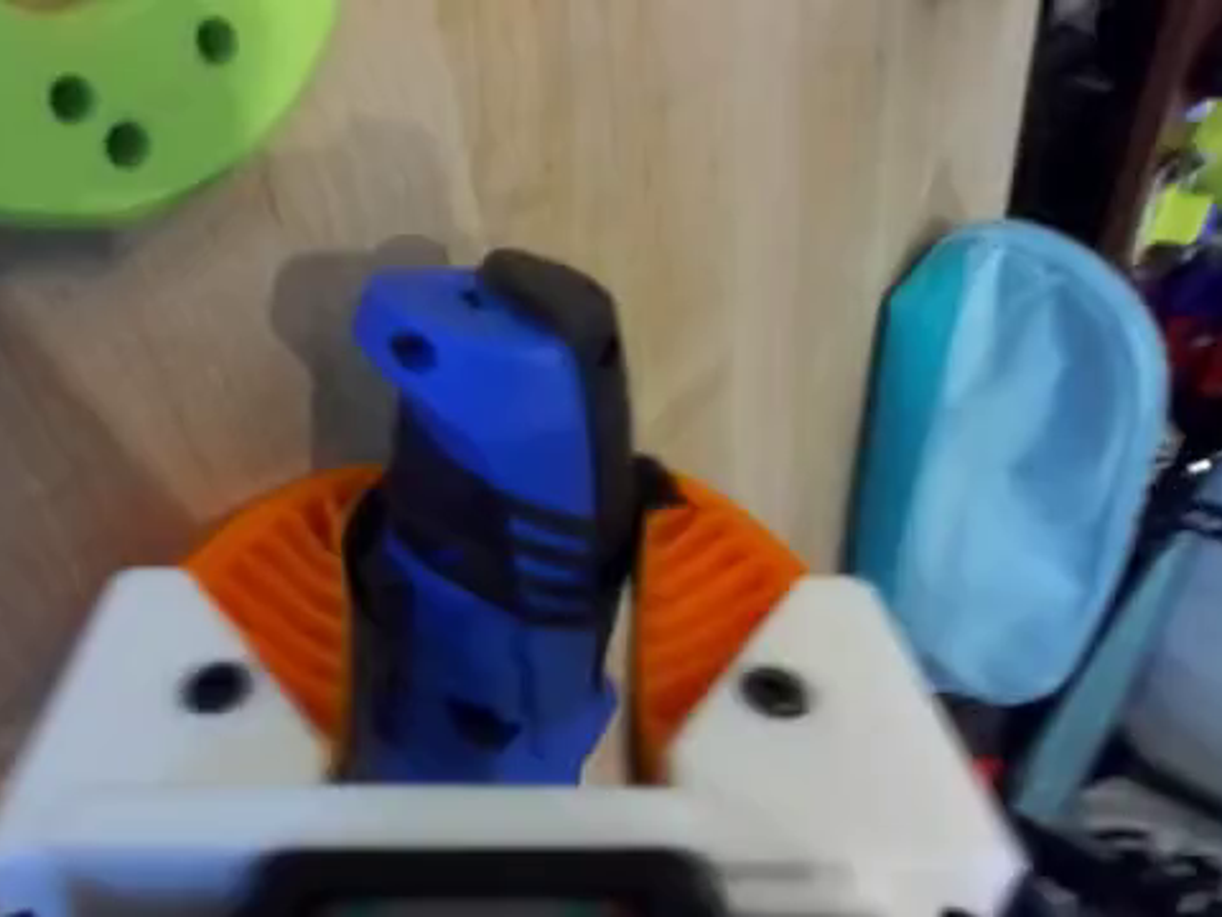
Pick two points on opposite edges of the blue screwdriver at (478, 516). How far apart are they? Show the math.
Real size ≈ 5.4 cm
Edge pixels: (355, 513), (640, 521)
Size in pixels = √((640 - 355)² + (521 - 513)²) = 285 px
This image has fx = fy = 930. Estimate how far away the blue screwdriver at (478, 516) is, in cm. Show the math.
Depth = focal length · real size / size in pixels = 930 · 5.4 / 285 = 17.6 cm
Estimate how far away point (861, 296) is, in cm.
34.9
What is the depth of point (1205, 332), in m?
2.42
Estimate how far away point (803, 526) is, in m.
0.39
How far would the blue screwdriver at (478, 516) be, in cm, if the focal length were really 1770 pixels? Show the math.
Depth = focal length · real size / size in pixels = 1770 · 5.4 / 285 = 33.5 cm
